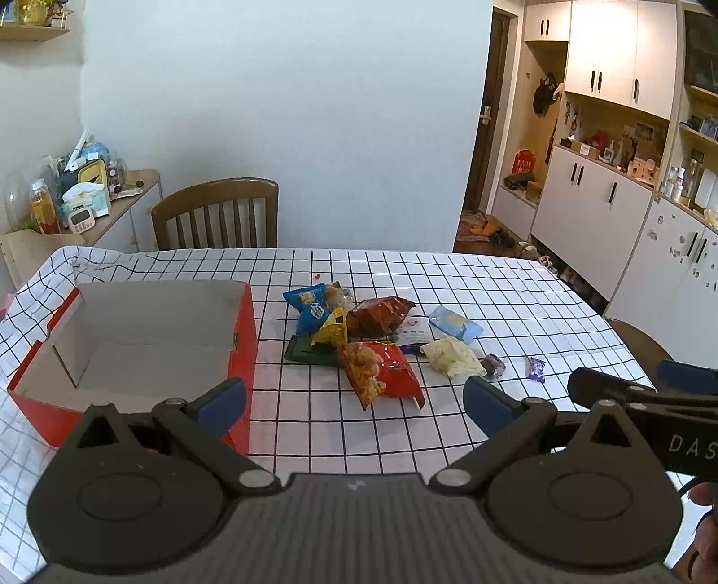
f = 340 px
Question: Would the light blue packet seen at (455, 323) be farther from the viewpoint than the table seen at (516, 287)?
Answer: no

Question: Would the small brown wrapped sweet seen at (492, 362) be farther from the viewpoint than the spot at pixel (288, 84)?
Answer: no

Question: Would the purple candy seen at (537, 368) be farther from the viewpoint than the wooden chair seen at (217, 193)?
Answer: no

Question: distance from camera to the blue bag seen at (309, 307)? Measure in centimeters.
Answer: Depth: 49.3 cm.

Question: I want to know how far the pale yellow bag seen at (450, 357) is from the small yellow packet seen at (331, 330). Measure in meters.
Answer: Looks like 0.166 m.

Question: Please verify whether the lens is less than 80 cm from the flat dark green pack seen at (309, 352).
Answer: yes

